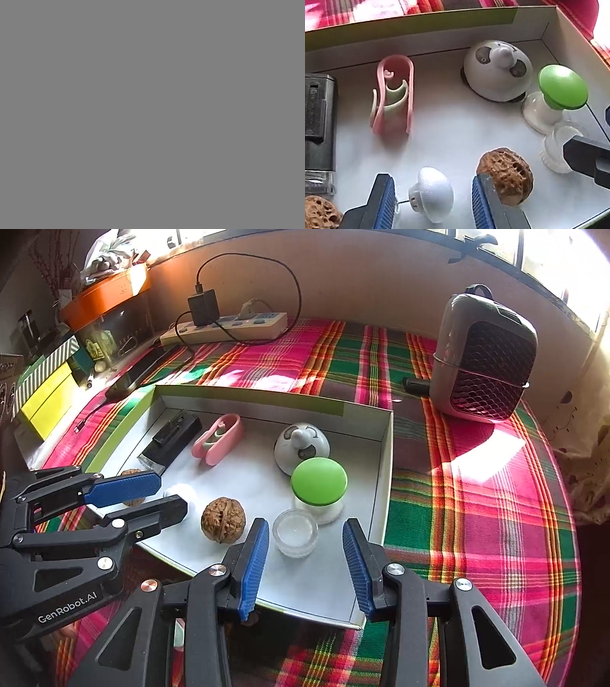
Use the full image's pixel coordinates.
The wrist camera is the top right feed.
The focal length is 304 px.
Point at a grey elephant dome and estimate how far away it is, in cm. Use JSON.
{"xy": [496, 71], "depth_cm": 18.5}
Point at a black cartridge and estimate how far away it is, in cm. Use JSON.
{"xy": [309, 133], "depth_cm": 13.8}
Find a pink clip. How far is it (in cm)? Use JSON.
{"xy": [394, 95], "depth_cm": 16.9}
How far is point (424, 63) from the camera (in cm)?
20.4
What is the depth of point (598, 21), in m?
0.28
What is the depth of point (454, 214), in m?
0.15
